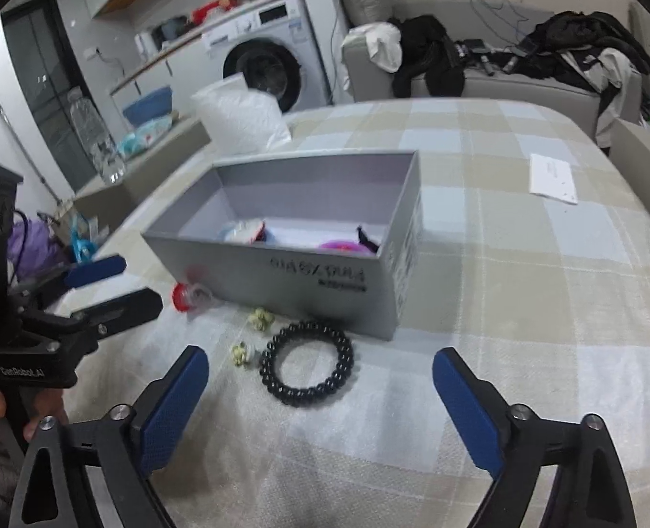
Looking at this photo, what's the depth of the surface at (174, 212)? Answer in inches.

approximately 8.5 in

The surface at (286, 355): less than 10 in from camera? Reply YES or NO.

YES

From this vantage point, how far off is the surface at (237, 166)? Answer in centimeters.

approximately 23.6 cm

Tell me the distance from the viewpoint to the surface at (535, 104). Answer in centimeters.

approximately 79.2 cm

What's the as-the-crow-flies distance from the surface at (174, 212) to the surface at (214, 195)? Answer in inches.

approximately 1.9 in

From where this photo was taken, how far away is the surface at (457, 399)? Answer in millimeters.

approximately 85 mm

